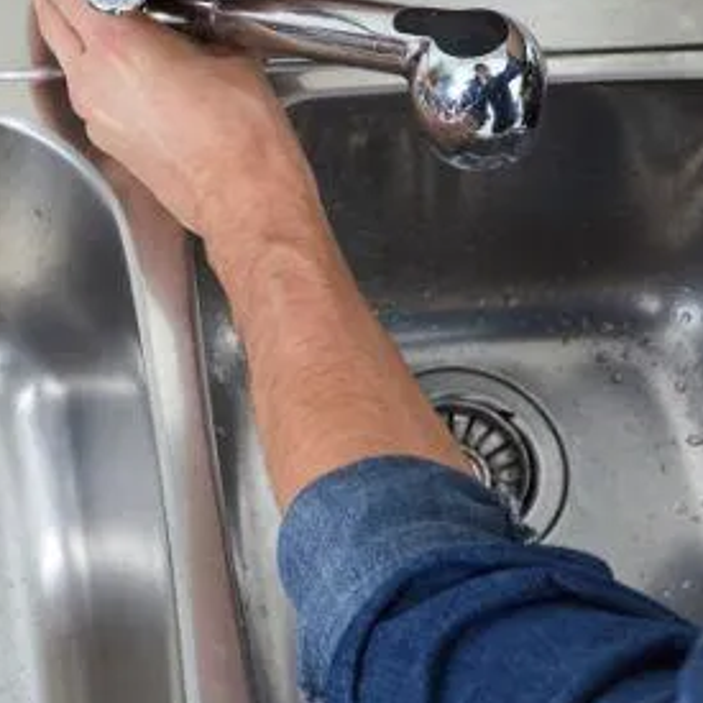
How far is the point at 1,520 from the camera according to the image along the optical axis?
87cm

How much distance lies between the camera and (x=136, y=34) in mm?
758

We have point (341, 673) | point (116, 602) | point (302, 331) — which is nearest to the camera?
point (341, 673)

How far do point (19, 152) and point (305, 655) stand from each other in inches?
12.6

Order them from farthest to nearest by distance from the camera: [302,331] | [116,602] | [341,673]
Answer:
[116,602] > [302,331] > [341,673]

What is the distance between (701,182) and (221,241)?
31cm

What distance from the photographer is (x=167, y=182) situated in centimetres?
77

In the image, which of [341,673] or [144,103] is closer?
[341,673]

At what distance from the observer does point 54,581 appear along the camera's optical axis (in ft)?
2.83

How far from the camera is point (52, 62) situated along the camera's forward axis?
801mm

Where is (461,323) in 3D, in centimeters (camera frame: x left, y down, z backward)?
(-6, -2, -97)

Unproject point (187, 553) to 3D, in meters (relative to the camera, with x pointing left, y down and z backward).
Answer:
(0.07, 0.09, -0.73)

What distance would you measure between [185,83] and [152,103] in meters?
0.02

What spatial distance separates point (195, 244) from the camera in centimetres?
80

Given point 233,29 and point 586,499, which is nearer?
point 233,29

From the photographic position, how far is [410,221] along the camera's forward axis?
91cm

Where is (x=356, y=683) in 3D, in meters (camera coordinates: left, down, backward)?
(0.00, 0.11, -0.58)

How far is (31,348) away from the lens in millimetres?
894

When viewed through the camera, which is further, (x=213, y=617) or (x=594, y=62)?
(x=594, y=62)

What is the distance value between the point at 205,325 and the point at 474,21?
25 centimetres

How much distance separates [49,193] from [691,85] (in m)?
0.33

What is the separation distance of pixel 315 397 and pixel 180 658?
5.2 inches

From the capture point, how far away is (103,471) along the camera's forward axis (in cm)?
87
